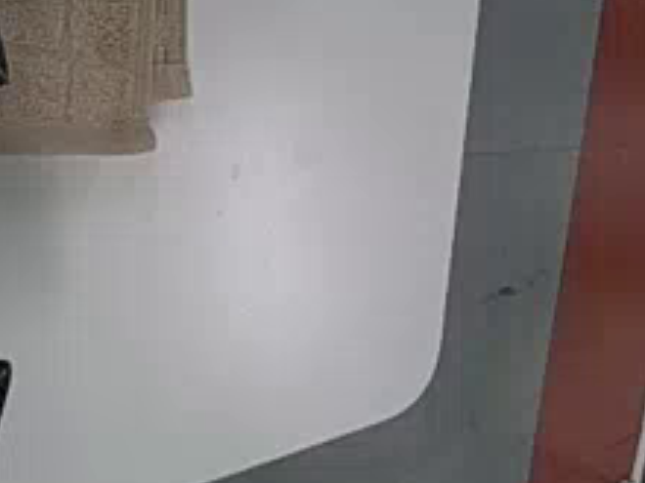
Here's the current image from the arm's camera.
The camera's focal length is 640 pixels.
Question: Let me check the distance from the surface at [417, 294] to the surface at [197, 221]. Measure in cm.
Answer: 15.8 centimeters

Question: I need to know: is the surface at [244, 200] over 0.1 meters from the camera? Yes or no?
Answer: yes

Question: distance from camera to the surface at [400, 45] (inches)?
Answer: 13.0 inches

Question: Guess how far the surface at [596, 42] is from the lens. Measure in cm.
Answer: 195.2 centimeters

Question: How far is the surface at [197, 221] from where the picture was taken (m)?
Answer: 0.278 meters

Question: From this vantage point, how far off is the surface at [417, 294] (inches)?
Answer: 15.1 inches

